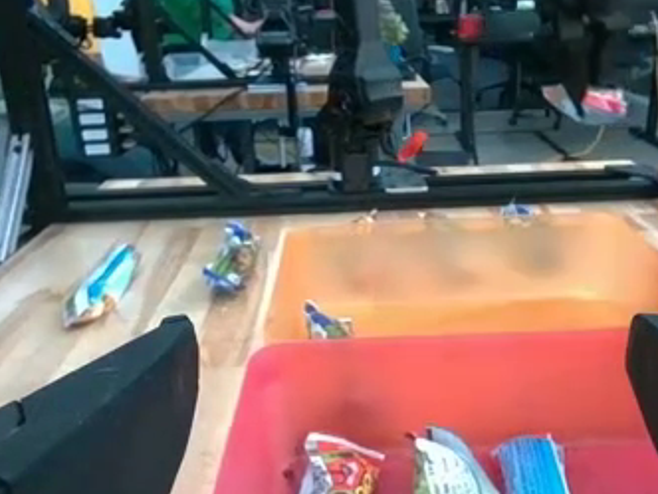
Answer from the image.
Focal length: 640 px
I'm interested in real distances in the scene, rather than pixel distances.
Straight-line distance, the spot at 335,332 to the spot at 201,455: 11.2 cm.
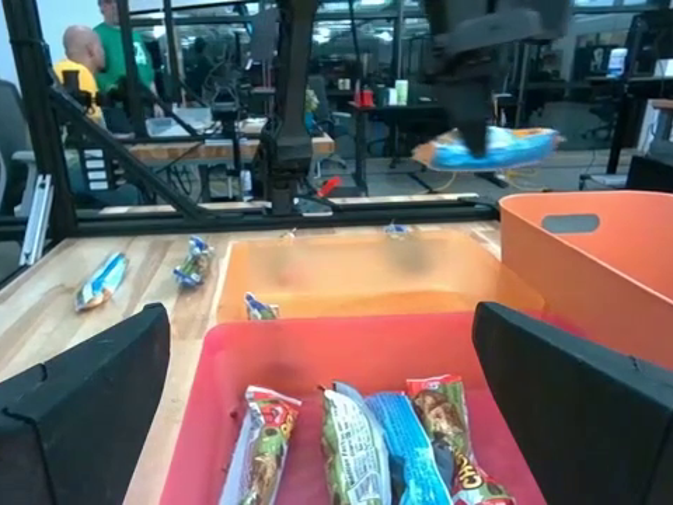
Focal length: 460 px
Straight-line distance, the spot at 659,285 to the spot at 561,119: 429.5 cm.
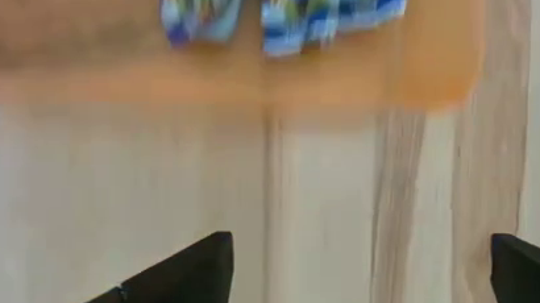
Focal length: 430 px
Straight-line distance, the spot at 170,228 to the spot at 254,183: 4.8 cm.
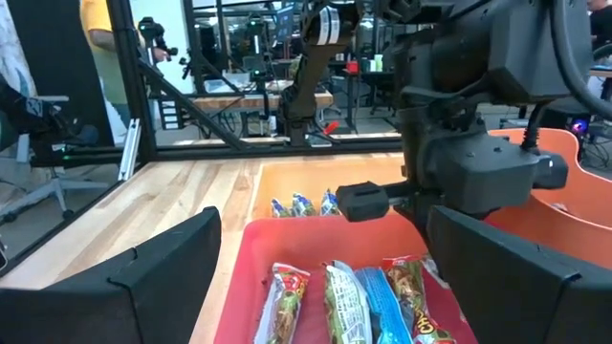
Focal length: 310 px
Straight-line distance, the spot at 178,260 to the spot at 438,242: 7.8 cm.
